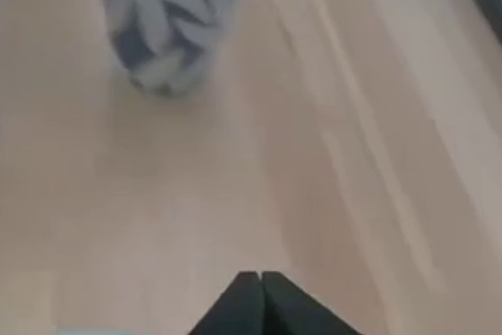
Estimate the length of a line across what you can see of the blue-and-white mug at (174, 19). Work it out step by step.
Physical size ~ 7.2 cm
Edges: (106, 19), (228, 19)
Size in the image = 228 - 106 = 122 px
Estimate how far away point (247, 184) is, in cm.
32.9
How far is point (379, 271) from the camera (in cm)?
31.3
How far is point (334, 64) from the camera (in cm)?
39.2
